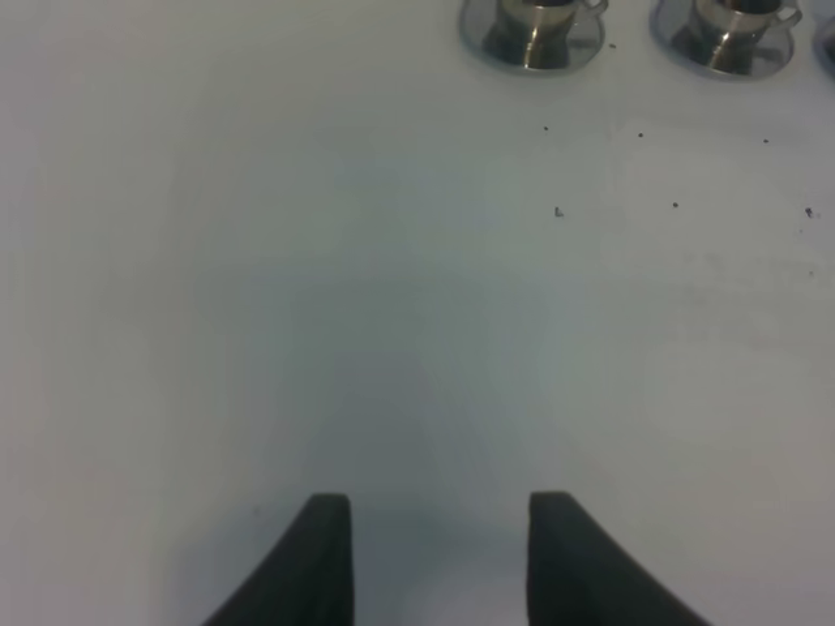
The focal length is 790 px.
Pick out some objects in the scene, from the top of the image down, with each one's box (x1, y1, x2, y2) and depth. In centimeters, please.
- metal saucer: [651, 0, 795, 80]; 50.9 cm
- metal saucer: [459, 0, 605, 74]; 49.7 cm

